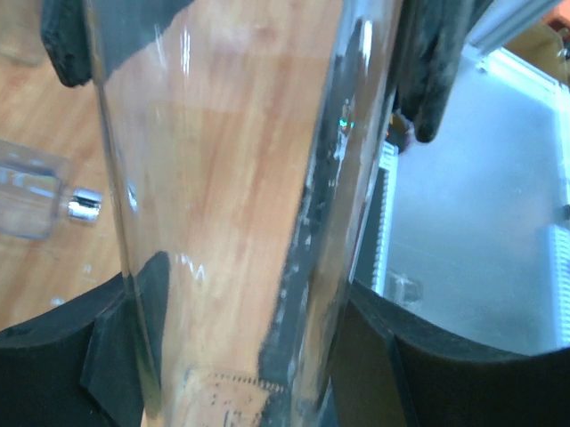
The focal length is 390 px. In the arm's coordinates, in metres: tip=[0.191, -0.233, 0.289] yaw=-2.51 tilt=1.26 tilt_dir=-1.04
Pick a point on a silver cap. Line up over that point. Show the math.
Silver cap: at (83, 208)
Spot straight below the gripper: (163, 325)
Error right in the picture ~ -0.085 m
Error up in the picture ~ 0.086 m
Picture right, in the arm's axes = (cos(yaw), sin(yaw)) = (cos(-2.51), sin(-2.51)) = (-0.807, -0.590)
Picture up, in the arm's axes = (-sin(yaw), cos(yaw)) = (0.590, -0.807)
Move = error right * picture right + error up * picture up = -0.085 * (-0.807, -0.590) + 0.086 * (0.590, -0.807) = (0.119, -0.019) m
Goal = tip + move = (0.191, -0.233) + (0.119, -0.019) = (0.310, -0.252) m
Length of the move = sqrt(0.119**2 + (-0.019)**2) = 0.121 m
Lined up before the move (within 0.02 m)? 0.121 >= 0.02, so no
